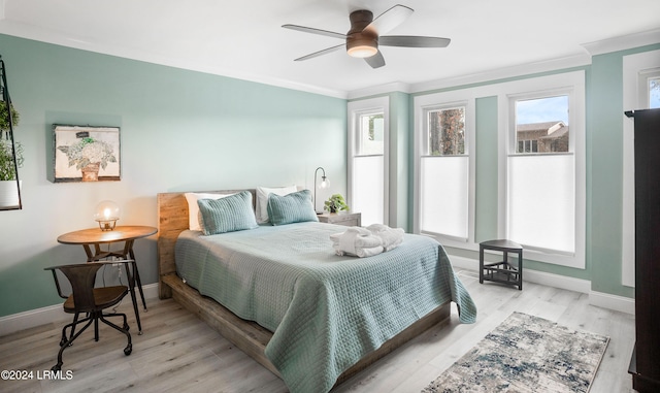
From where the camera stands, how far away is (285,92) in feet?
16.4

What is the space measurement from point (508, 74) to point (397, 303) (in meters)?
3.28

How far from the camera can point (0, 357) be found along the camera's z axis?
2656 millimetres

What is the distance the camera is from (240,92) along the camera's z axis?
14.8 feet

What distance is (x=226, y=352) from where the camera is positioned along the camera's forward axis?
2719mm

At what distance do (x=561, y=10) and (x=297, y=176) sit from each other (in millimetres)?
3509

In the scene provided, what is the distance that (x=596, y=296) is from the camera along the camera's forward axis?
361 cm

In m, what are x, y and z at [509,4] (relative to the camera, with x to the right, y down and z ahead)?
(1.33, -1.42, 2.67)

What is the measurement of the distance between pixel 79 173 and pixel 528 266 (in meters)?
4.95

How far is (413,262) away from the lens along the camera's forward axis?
2.89 m

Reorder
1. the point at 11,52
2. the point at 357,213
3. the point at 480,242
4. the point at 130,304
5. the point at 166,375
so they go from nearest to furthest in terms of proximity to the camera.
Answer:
1. the point at 166,375
2. the point at 11,52
3. the point at 130,304
4. the point at 480,242
5. the point at 357,213

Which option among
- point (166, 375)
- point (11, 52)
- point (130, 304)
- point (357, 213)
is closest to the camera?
point (166, 375)

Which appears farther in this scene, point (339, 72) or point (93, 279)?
point (339, 72)

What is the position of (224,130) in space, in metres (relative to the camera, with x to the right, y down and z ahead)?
(-1.28, -0.80, 4.39)

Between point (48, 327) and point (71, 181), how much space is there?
1301mm

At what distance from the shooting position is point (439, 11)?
2779mm

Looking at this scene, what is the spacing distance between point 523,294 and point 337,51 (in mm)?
3257

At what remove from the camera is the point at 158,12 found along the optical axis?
2.79 metres

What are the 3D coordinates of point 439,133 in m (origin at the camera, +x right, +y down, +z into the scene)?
(1.57, -0.90, 5.16)

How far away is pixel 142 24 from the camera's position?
301cm

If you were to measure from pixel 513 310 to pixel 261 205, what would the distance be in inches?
115

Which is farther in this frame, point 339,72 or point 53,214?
point 339,72

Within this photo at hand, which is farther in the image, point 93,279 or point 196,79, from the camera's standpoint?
point 196,79
